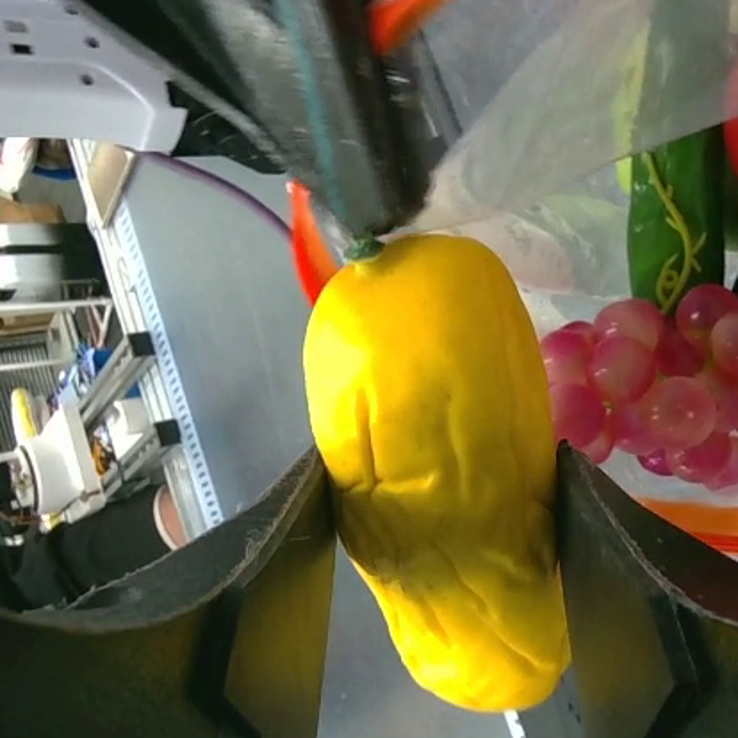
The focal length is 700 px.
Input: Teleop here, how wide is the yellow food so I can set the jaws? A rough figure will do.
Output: 39 millimeters.
